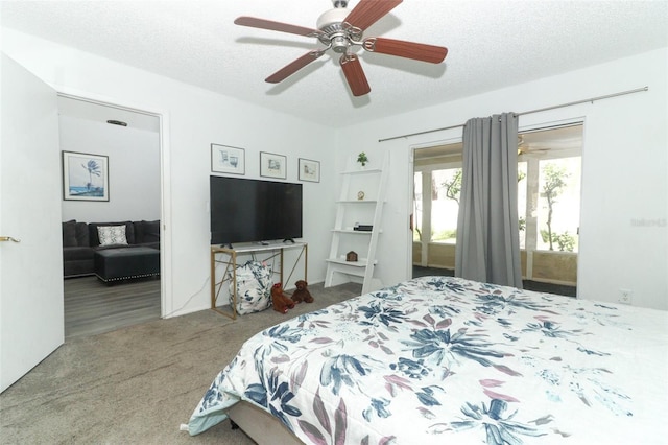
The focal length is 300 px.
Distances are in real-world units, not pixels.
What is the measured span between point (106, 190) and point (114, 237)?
1.11m

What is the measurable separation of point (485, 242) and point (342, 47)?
2.51 m

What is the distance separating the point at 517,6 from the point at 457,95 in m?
1.49

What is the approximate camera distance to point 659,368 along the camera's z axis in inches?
41.2

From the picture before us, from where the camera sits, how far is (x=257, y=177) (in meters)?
3.84

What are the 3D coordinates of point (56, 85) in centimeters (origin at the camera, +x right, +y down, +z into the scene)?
(-223, -110, 244)

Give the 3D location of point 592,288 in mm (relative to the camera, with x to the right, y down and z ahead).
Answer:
(2341, 601, 2752)

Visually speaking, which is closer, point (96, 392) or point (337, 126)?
point (96, 392)

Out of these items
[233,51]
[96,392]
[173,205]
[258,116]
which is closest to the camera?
[96,392]

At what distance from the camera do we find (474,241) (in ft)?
10.9

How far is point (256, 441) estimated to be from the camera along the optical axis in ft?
4.43

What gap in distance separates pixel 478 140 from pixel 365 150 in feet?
5.32

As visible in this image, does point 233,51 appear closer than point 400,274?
Yes

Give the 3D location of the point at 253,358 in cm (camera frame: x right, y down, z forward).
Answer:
(-34, 57, 126)

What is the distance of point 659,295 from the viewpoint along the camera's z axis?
245 cm

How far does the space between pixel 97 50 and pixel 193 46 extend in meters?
0.86

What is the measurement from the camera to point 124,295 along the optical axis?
3908 mm

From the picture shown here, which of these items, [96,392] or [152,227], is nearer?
[96,392]

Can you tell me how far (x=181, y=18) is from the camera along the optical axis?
2.07 m

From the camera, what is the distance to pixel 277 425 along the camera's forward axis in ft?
3.96

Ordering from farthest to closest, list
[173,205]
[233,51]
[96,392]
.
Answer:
[173,205], [233,51], [96,392]

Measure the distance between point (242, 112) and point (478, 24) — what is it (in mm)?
2610

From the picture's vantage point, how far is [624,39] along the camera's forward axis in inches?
90.2
